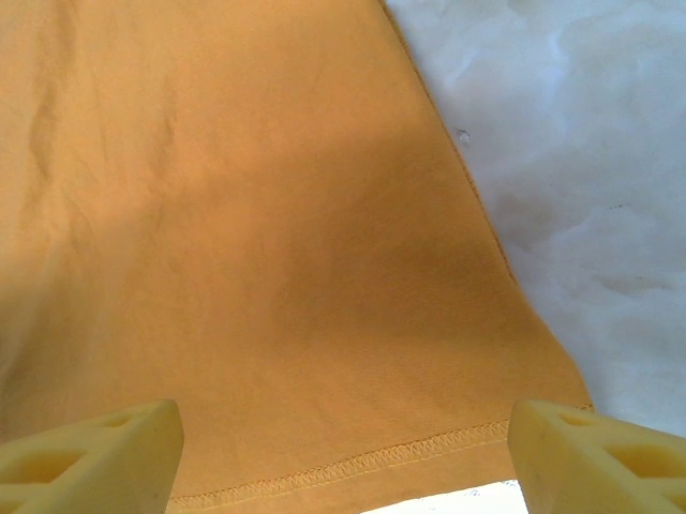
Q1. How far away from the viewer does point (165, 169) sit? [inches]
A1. Roughly 8.2 in.

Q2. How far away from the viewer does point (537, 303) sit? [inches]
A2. Roughly 6.0 in.

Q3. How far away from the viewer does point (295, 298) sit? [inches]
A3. Roughly 7.1 in.

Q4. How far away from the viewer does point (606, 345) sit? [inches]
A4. Roughly 5.7 in.

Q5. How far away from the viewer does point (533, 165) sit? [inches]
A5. Roughly 6.2 in.

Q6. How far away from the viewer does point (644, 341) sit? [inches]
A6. Roughly 5.6 in.

